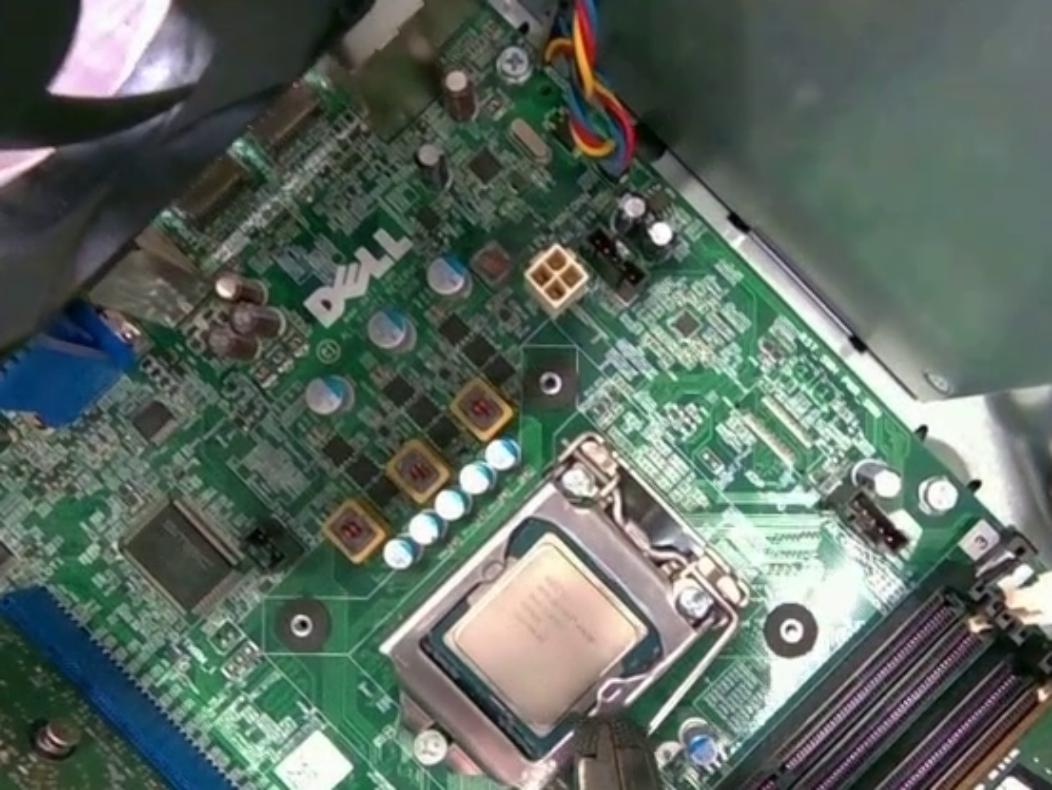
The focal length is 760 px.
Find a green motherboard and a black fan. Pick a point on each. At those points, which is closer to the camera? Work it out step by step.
Green motherboard: at (168, 516), depth ≈ 16.2 cm
Black fan: at (233, 40), depth ≈ 10.6 cm
Compare the depths: 10.6 < 16.2
Answer: black fan
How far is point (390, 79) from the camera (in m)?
0.150
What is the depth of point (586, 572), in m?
0.159
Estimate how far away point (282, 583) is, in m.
0.163
